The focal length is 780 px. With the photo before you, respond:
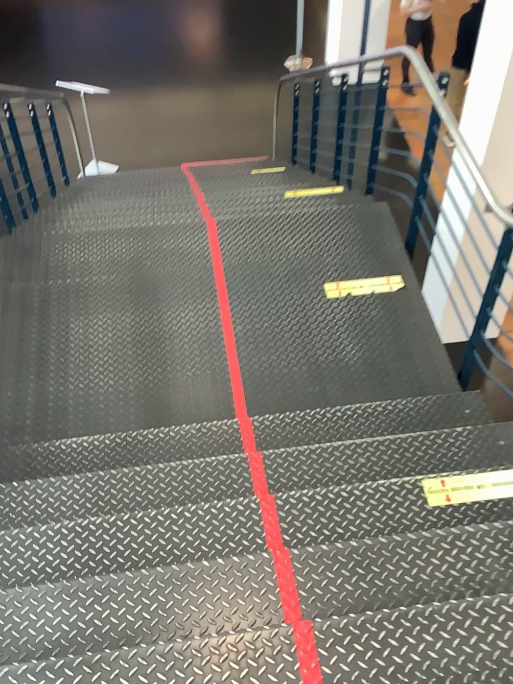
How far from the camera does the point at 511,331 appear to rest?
309 centimetres

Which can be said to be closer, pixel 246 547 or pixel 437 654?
pixel 437 654

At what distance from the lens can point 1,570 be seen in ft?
7.70

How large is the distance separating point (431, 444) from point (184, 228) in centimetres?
211

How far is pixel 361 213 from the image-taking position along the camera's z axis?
176 inches

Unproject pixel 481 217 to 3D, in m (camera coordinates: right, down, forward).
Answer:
(0.95, -0.52, 3.28)

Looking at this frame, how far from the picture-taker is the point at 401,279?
13.1 feet

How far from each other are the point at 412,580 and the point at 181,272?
2.34 metres

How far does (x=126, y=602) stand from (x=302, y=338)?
73.6 inches

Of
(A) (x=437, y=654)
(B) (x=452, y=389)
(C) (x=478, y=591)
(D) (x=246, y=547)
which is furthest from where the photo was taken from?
(B) (x=452, y=389)

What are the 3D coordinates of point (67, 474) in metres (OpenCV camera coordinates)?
(-0.71, 0.50, 2.90)

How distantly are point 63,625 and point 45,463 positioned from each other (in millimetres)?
1022

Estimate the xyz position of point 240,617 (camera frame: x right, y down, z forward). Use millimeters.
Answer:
(-44, 731, 2036)

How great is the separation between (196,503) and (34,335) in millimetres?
1551

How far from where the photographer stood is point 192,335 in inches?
148

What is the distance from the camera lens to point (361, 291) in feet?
12.7

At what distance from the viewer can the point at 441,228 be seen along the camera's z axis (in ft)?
12.4

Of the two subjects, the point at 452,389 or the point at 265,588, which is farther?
the point at 452,389

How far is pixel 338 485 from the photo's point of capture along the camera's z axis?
8.75 feet

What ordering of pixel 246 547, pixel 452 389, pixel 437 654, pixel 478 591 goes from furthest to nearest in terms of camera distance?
pixel 452 389 → pixel 246 547 → pixel 478 591 → pixel 437 654

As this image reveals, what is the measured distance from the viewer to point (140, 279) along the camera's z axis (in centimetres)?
403

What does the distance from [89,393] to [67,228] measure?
139 centimetres
